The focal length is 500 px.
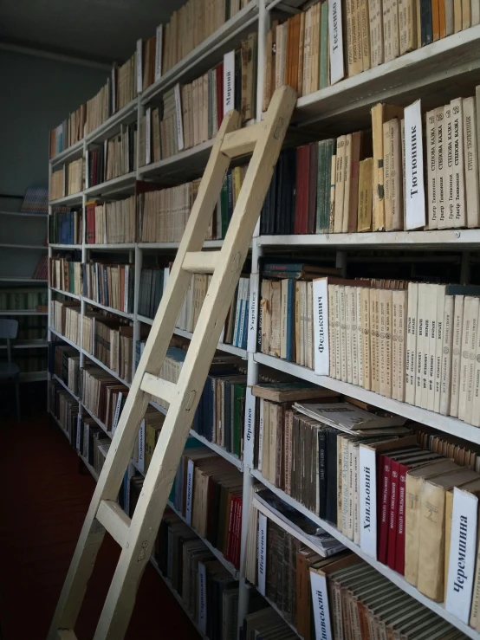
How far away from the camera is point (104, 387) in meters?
3.00

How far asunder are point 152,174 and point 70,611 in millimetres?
1874

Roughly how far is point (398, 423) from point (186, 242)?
792 millimetres

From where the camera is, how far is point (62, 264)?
404 centimetres

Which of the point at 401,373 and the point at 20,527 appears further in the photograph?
the point at 20,527

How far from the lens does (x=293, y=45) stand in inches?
54.0

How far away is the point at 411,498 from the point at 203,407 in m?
0.97

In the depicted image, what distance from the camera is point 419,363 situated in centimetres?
101

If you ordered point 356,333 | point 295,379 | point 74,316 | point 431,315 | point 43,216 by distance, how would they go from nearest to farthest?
point 431,315, point 356,333, point 295,379, point 74,316, point 43,216

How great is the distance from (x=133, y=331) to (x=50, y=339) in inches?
87.6

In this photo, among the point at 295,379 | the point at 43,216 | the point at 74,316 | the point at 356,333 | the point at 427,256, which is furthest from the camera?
the point at 43,216

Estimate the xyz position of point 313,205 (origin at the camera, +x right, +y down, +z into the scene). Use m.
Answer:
(0.19, -0.30, 1.32)

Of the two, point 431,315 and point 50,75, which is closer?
point 431,315

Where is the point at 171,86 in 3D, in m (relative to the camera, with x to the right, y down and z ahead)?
(-0.31, -1.06, 2.29)

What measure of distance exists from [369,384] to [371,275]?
998 millimetres

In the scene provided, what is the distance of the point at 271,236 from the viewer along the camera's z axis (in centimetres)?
146

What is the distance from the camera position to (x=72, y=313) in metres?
3.74

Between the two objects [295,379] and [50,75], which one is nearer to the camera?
[295,379]

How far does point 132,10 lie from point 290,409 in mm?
3545

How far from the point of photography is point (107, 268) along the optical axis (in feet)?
9.86

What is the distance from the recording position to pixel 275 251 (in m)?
1.77

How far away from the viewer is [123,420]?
1.56m

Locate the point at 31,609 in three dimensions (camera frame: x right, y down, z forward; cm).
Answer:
(-84, 117, 204)
